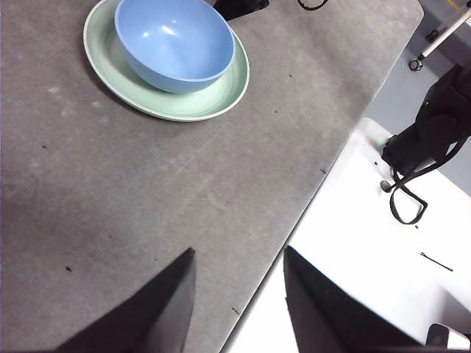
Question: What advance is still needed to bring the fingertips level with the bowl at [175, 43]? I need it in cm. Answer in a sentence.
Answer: Along where the gripper points, the separation between its tips and the bowl at [175, 43] is 36.6 cm.

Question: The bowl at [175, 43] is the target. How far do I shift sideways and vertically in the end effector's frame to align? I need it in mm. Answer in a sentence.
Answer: The sideways and vertical offset from the gripper's axis to the bowl at [175, 43] is 87 mm to the left and 81 mm up.

